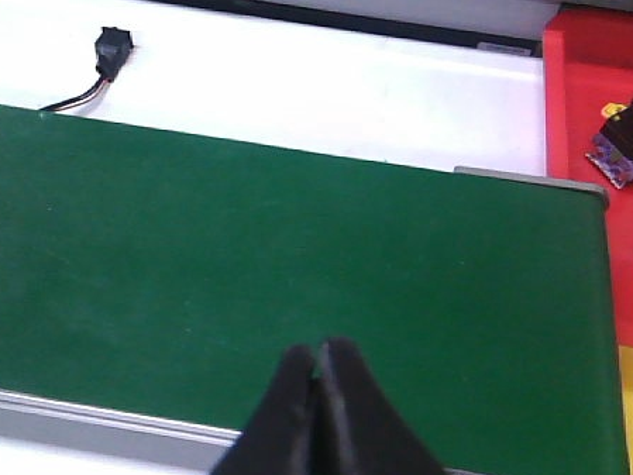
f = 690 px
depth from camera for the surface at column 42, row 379 about 0.290 metres
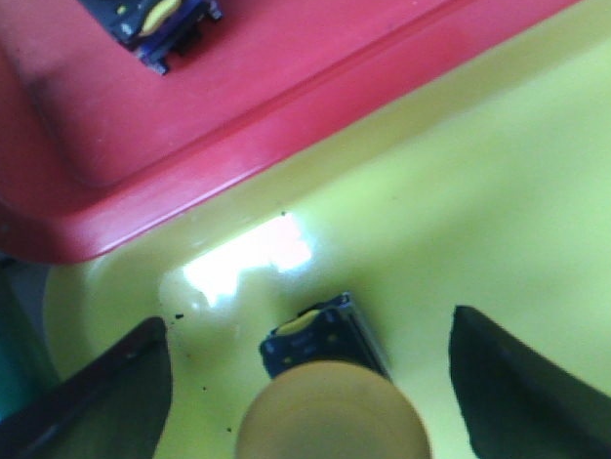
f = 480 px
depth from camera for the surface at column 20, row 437 about 0.069 metres
